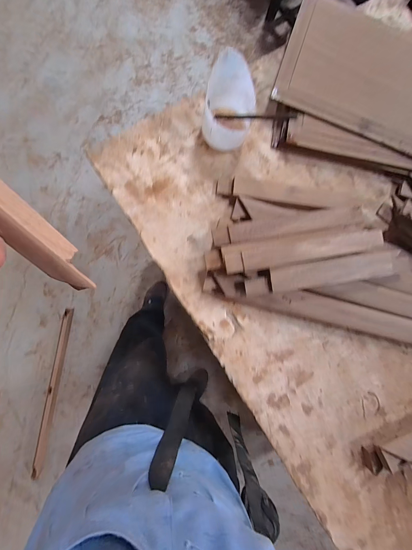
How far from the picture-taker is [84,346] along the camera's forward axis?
3.826ft

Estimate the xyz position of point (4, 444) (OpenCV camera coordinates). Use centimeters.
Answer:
(-88.2, 74.3, 109.7)

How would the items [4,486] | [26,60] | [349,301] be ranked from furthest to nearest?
1. [26,60]
2. [4,486]
3. [349,301]

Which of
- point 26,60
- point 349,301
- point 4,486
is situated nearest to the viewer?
point 349,301

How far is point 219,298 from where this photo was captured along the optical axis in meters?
0.507

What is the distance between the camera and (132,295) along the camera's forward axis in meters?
1.201

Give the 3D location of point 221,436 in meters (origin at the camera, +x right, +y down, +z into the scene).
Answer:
(0.040, 0.420, 0.653)

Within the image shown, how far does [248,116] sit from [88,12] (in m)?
1.389

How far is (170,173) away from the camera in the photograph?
1.667 ft

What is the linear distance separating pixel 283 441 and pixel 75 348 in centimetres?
100.7

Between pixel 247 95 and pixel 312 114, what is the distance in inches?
5.72

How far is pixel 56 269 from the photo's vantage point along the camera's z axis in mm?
301

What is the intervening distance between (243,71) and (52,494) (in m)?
0.753

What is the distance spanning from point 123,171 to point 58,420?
3.810ft

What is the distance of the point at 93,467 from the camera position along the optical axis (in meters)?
0.409

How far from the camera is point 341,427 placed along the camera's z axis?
0.517 metres

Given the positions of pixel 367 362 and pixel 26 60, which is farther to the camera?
pixel 26 60

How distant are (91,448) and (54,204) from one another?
1.102 metres

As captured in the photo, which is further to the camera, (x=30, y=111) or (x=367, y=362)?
(x=30, y=111)

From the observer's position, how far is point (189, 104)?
51.6 centimetres

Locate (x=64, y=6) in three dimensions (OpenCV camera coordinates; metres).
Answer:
(-0.688, -1.307, 1.220)

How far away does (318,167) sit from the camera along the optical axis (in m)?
0.543

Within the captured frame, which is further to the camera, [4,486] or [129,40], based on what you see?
[129,40]
